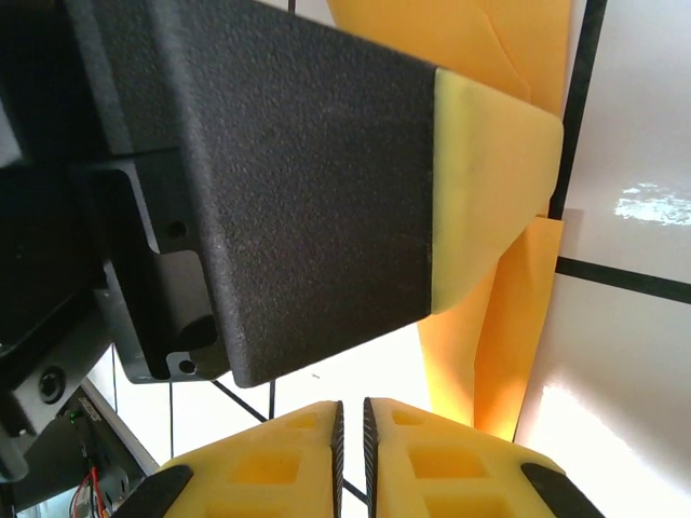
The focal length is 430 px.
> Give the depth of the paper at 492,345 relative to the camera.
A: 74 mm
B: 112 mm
B
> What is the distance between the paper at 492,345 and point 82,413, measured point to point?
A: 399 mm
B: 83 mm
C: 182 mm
A
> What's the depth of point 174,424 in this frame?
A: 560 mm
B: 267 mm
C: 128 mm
B
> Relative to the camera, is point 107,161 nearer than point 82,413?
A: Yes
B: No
A
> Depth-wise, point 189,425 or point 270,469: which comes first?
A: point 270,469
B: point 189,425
A
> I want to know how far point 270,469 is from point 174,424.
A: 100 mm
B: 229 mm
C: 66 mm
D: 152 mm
B
